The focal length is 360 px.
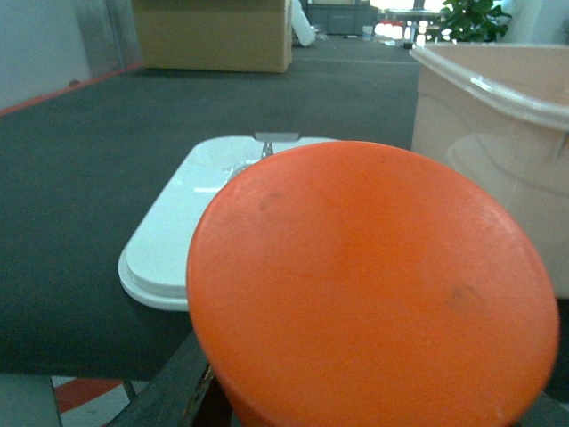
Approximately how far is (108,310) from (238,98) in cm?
67.4

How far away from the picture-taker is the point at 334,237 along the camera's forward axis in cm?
6.5

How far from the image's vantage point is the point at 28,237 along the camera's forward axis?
1.141 ft

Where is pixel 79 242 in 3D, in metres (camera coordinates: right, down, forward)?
(-0.194, 0.027, 0.342)

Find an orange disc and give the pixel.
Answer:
(373, 293)

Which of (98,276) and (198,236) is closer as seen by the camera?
(198,236)

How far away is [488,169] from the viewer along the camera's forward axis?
247mm

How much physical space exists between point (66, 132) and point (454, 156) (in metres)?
0.616

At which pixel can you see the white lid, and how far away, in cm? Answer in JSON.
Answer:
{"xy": [173, 244], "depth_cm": 31.8}

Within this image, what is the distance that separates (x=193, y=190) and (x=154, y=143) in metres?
0.221

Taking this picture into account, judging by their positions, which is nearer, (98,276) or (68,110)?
(98,276)

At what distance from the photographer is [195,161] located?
1.557ft

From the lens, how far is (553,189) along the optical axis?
0.208 meters

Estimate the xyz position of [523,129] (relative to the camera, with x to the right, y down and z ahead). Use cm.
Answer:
(13.7, -4.8, 20.4)

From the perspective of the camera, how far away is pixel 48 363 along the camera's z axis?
0.254 m

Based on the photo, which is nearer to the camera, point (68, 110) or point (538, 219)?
point (538, 219)

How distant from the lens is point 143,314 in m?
0.269

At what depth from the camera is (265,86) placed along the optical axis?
37.75 inches

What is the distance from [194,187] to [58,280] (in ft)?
0.551
